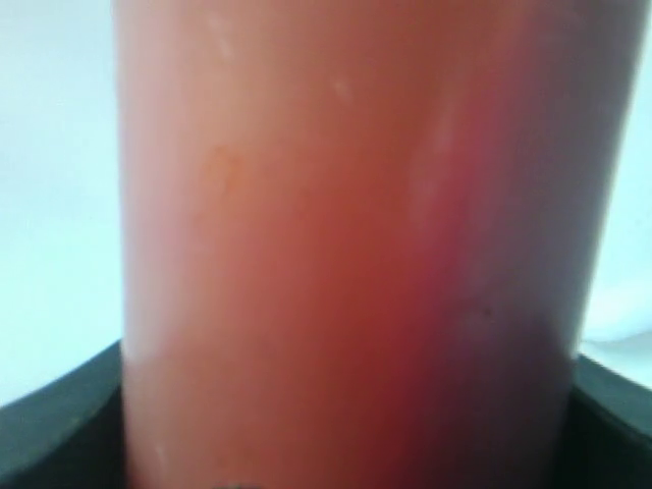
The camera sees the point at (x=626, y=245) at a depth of 7.2 inches.
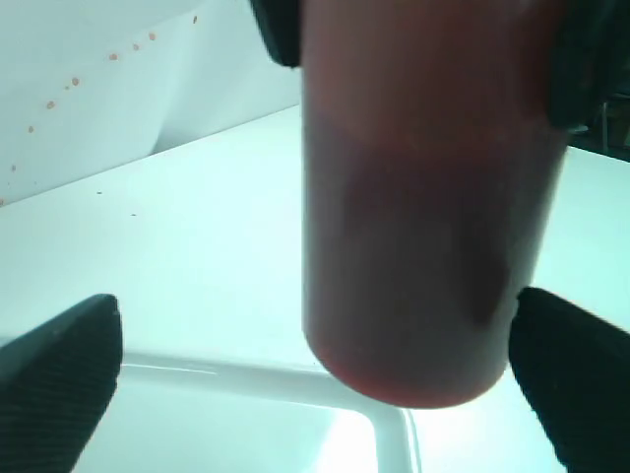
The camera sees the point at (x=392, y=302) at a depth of 3.9 inches.
